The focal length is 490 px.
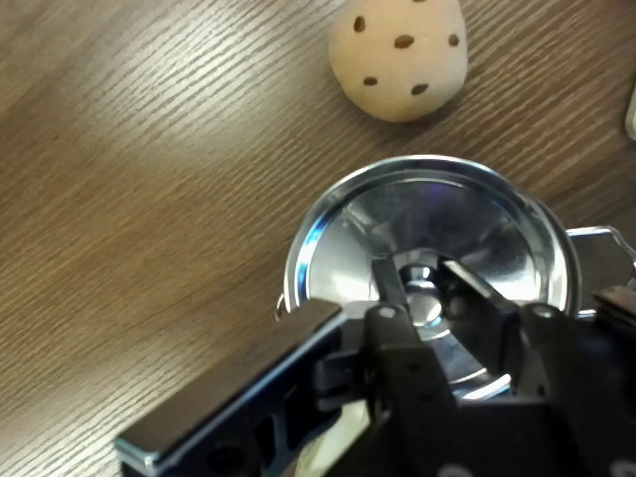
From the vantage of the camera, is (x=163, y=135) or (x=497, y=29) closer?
(x=497, y=29)

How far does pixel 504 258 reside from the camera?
173 millimetres

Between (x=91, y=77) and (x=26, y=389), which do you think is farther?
(x=26, y=389)

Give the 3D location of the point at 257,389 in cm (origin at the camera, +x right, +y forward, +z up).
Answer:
(-1.2, 9.5, -2.9)

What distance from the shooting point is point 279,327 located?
11.8 centimetres

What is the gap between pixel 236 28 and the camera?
8.49 inches

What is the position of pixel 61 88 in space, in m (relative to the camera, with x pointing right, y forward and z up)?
(-0.119, 0.235, 0.070)

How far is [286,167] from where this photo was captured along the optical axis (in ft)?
0.739

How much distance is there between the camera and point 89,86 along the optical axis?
232 mm

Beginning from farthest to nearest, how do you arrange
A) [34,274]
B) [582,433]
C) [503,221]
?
[34,274] > [503,221] > [582,433]

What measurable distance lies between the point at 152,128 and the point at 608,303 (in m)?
0.200

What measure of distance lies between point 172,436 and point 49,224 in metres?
0.204

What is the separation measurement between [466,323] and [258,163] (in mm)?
128

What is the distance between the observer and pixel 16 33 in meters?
0.233

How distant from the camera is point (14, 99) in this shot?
24.0 centimetres

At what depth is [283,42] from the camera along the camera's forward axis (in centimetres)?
21.3

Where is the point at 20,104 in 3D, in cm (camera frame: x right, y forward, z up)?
(-14.1, 24.0, 6.4)

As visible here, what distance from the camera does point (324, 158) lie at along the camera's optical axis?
22.1cm

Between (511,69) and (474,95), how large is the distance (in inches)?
0.71

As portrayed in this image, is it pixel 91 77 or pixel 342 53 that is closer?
pixel 342 53

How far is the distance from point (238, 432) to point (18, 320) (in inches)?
9.05

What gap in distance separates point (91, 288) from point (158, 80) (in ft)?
0.363

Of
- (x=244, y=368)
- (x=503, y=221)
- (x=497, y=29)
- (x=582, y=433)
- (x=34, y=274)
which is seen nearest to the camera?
(x=582, y=433)
